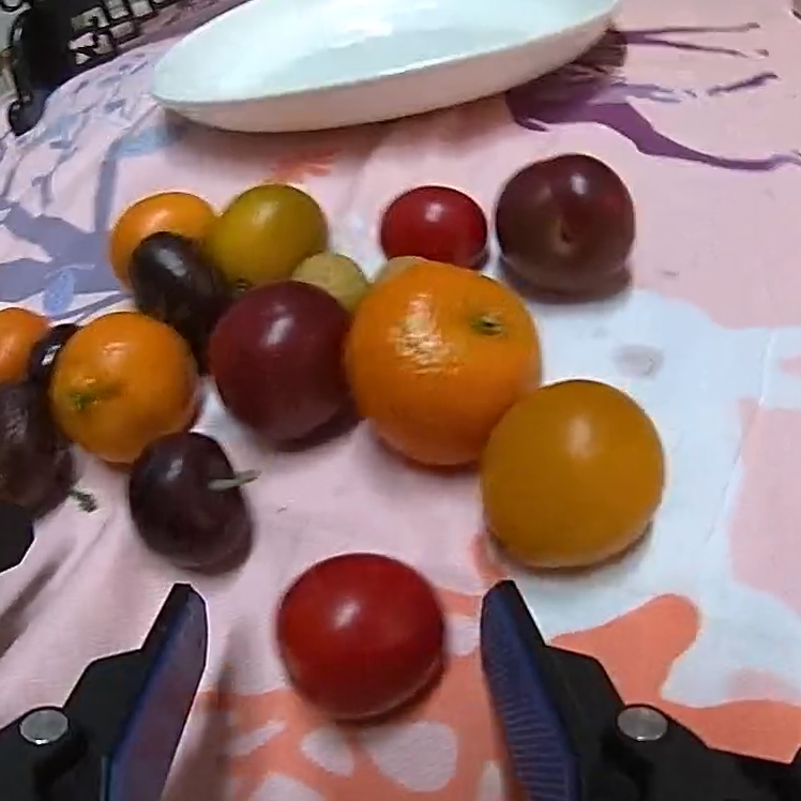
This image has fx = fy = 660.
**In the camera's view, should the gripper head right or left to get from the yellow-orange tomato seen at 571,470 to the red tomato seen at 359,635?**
Left

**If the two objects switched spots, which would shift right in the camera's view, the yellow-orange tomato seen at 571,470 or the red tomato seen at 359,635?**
The red tomato

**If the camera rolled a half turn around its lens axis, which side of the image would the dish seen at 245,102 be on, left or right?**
Right

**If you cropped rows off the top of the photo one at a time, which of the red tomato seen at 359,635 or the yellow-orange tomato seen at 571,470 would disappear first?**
The yellow-orange tomato

